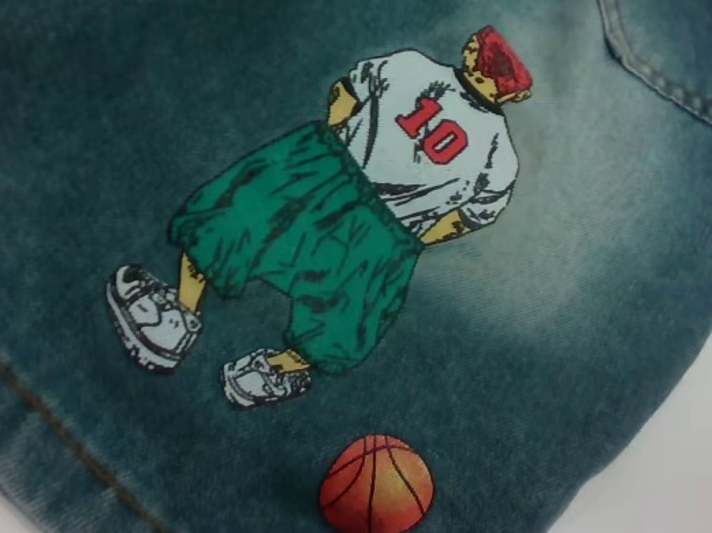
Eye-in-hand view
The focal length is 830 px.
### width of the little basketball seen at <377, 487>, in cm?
Best guess: 2.9 centimetres.

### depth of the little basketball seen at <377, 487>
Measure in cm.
It's roughly 20.8 centimetres from the lens.

